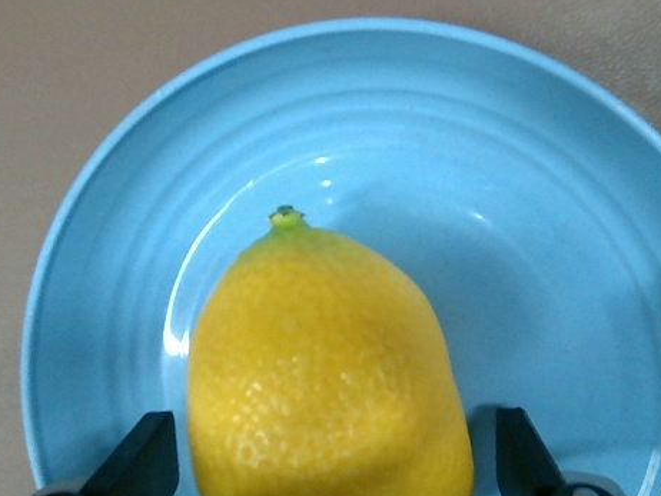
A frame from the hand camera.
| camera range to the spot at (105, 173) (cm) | 15.2 |
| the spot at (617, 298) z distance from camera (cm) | 13.4 |
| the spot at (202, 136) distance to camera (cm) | 15.3 |
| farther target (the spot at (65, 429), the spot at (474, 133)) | spot at (65, 429) |
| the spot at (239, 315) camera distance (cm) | 11.4 |
